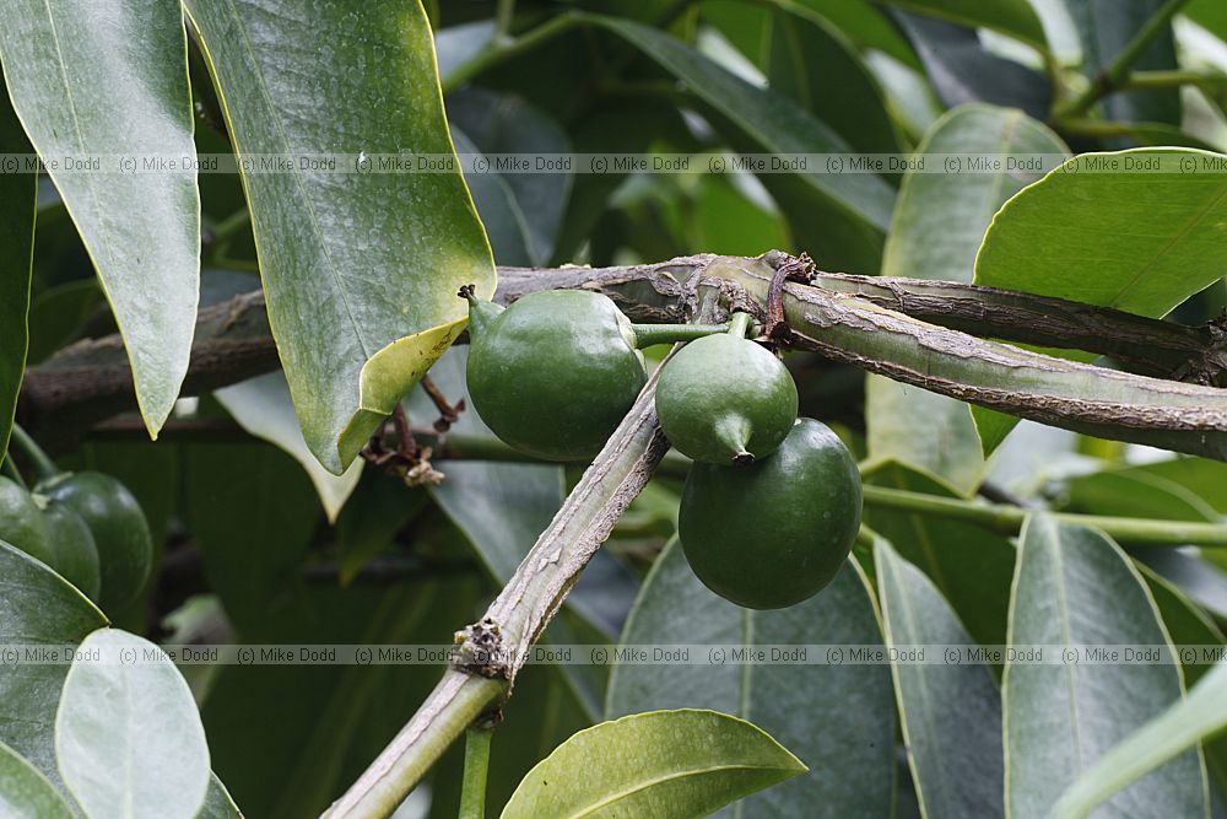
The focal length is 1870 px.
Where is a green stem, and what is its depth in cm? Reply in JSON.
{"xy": [508, 50], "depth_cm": 50.7}
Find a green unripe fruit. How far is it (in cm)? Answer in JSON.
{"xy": [773, 520], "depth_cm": 30.9}
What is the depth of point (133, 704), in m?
0.289
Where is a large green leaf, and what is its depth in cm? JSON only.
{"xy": [950, 256], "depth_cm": 44.4}
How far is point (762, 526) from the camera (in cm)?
30.9
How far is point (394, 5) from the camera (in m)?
0.341
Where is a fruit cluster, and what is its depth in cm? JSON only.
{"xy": [701, 409], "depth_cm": 29.3}
